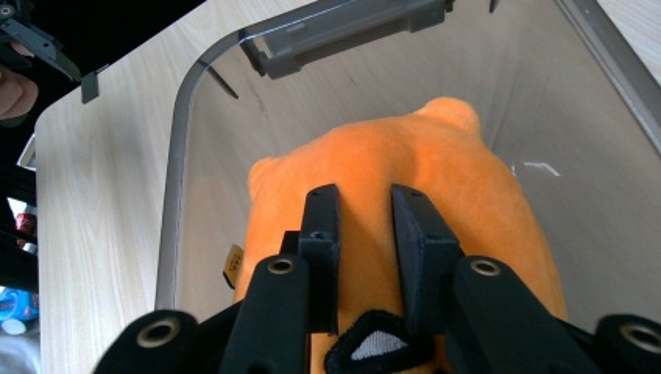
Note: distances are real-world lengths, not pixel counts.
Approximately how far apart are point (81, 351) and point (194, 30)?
1.108ft

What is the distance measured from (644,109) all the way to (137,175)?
14.20 inches

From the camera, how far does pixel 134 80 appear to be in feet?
1.270

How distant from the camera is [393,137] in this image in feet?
0.373

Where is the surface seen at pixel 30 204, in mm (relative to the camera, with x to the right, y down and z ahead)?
(-1073, 64, 1203)

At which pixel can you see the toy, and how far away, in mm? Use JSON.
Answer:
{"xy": [435, 179], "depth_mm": 103}

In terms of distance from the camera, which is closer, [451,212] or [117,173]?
[451,212]

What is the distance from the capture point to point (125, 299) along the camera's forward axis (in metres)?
0.278

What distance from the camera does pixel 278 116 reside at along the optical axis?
0.302m

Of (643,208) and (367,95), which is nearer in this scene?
(643,208)

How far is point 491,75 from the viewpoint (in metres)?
0.256

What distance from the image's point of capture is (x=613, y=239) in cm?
19.3

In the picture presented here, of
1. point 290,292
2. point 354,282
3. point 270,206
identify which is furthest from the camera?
point 270,206

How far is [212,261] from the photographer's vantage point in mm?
267

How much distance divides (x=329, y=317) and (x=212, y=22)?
0.400 m

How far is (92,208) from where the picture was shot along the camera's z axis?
330mm

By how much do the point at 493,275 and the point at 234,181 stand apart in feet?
0.831

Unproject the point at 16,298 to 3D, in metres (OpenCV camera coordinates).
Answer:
(-1.037, 0.368, 1.114)
